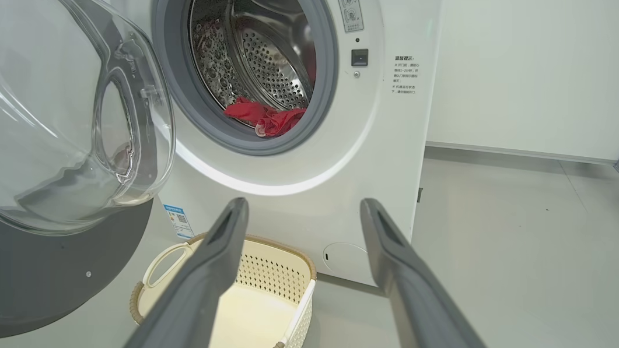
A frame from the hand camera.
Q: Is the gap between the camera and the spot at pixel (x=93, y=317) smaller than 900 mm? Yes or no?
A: Yes.
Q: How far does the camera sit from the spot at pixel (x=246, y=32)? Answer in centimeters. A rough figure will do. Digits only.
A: 82
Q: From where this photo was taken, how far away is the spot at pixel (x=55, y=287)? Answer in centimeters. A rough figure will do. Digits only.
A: 26
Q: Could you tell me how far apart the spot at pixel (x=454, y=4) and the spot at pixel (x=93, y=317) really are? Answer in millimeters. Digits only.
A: 1178
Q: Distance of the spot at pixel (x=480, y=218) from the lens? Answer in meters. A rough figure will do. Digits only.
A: 0.80
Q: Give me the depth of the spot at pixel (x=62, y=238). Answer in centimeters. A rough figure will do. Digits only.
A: 28
